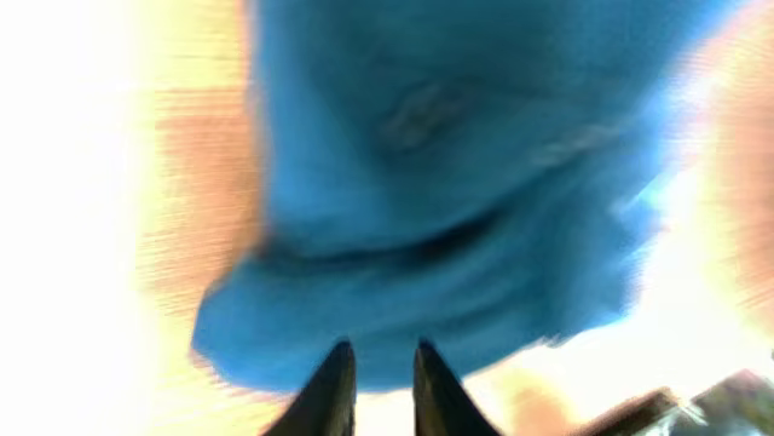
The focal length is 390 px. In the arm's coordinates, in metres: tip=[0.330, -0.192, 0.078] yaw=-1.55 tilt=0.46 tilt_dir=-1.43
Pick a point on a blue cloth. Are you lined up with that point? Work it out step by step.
Blue cloth: pixel (466, 113)
Spot straight below the gripper: (295, 221)
Gap right in the image ≈ 0.087 m
Gap up in the image ≈ 0.041 m
Image right, in the arm's axes = (cos(yaw), sin(yaw)) = (cos(-1.55), sin(-1.55)) = (0.021, -1.000)
Image up, in the arm's axes = (-sin(yaw), cos(yaw)) = (1.000, 0.021)
Move = gap right × image right + gap up × image up = 0.087 × (0.021, -1.000) + 0.041 × (1.000, 0.021) = (0.043, -0.086) m
New position = tip + move = (0.330, -0.192) + (0.043, -0.086) = (0.373, -0.278) m
Length of the move = √(0.043² + (-0.086)²) = 0.096 m
Lined up (within 0.02 m)? 0.096 ≥ 0.02, so no
